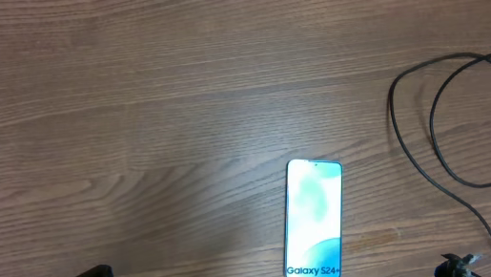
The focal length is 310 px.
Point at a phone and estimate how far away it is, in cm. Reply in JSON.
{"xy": [314, 219], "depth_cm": 41.2}
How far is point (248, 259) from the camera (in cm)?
40.3
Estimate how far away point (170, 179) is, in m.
0.398
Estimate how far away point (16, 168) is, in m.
0.374
